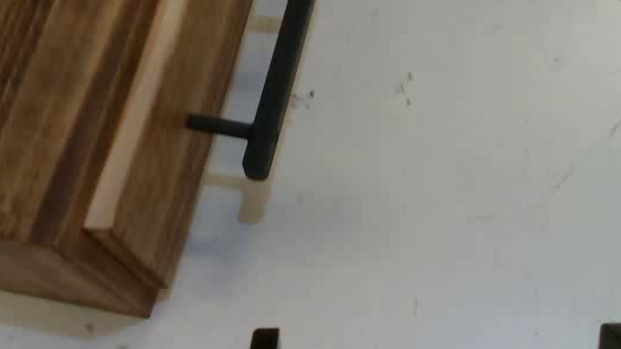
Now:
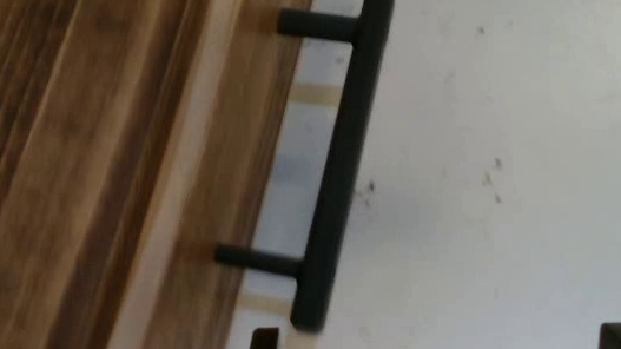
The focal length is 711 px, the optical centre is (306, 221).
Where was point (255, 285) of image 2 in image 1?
[218, 165]
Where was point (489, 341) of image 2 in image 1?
[398, 202]
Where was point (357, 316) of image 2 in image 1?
[298, 188]
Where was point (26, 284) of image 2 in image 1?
[49, 108]
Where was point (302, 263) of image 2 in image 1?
[251, 127]
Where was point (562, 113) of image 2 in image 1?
[460, 38]
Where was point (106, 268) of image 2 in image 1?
[106, 102]
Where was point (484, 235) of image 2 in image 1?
[397, 127]
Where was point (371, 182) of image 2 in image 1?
[311, 91]
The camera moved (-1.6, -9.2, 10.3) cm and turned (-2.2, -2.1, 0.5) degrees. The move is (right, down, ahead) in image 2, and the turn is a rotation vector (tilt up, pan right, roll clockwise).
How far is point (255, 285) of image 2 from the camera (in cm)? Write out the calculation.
Same point in image 1: (218, 165)
Lens distortion: small
With the camera's turn undone = (218, 165) rotated by (2.2, 2.1, -0.5) degrees = (243, 138)
Shift in y = 138 - 285 = -147 px
Pixels from centre = 138 - 221 = -83 px
Depth = (focal length · move down - pixels from centre · move ahead) / shift = (711 · (-9.2) - (-83) · 10.3) / (-147) = (-6541.2 - (-854.9)) / (-147) = -5686.3 / (-147) = 38.7 cm
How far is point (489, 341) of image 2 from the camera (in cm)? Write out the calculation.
Same point in image 1: (398, 202)
Lens distortion: small
With the camera's turn undone = (398, 202) rotated by (2.2, 2.1, -0.5) degrees = (425, 174)
Shift in y = 174 - 341 = -167 px
Pixels from centre = 174 - 221 = -47 px
Depth = (focal length · move down - pixels from centre · move ahead) / shift = (711 · (-9.2) - (-47) · 10.3) / (-167) = (-6541.2 - (-484.1)) / (-167) = -6057.1 / (-167) = 36.3 cm
